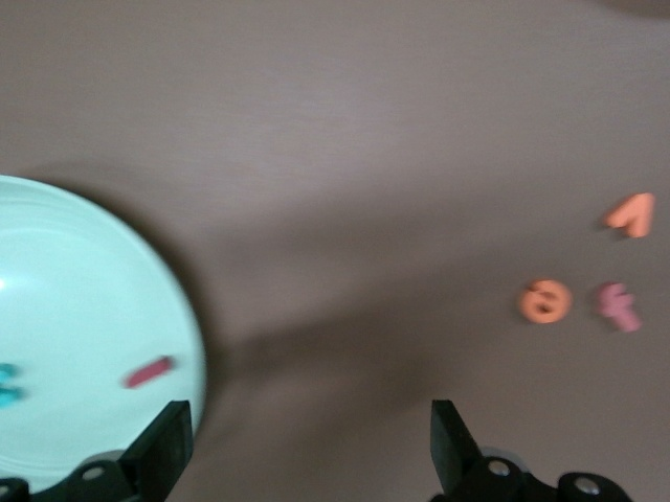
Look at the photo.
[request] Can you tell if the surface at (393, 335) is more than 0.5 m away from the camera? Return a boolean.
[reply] false
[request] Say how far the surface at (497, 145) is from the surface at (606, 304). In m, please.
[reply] 0.117 m
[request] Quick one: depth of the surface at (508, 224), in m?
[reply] 0.239 m
